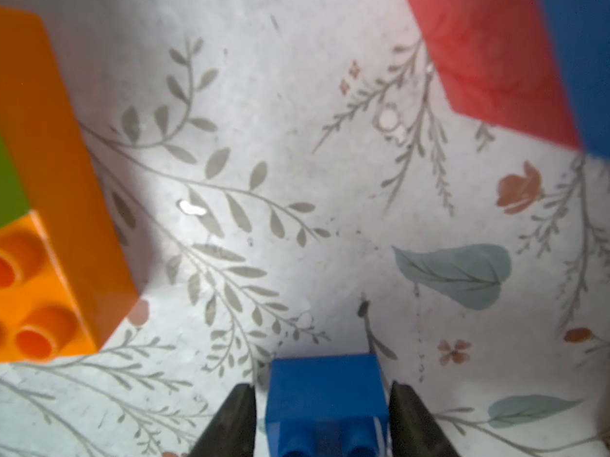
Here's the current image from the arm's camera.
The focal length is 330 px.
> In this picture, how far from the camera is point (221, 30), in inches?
2.6 in
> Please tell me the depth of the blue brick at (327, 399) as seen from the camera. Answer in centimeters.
8.4 cm
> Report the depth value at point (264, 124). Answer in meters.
0.074 m
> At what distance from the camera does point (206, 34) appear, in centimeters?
6.7 cm
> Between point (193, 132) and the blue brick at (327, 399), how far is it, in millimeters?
69 mm
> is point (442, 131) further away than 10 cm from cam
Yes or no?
no
